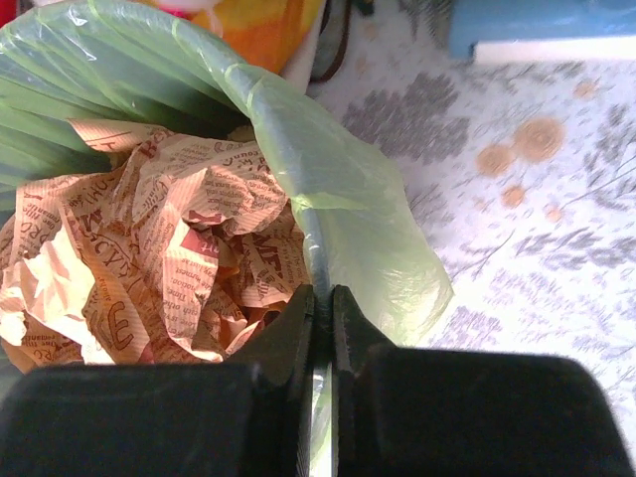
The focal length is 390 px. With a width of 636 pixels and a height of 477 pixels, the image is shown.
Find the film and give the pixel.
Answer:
(338, 199)

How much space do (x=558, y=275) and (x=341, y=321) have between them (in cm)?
33.2

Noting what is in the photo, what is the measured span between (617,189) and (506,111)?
0.383 ft

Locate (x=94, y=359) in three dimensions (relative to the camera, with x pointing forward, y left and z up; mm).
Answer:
(176, 103, -53)

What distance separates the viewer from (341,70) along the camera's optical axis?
0.423 metres

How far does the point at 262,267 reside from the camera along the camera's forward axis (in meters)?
0.204

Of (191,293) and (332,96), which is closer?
(191,293)

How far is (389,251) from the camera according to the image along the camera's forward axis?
0.176 meters

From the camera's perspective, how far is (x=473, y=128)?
1.226ft

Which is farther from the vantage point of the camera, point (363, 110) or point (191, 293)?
point (363, 110)

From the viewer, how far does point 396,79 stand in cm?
40.0

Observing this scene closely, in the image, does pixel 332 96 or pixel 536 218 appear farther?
pixel 332 96

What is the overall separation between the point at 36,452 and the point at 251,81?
134 mm

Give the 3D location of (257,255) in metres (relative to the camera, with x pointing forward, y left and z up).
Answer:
(0.206, 0.033, -0.006)

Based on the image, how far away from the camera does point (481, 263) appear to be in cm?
38.3

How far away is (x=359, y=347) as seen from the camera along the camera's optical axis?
0.085 metres

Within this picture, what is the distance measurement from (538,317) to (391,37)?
12.46 inches

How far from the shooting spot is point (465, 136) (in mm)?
378
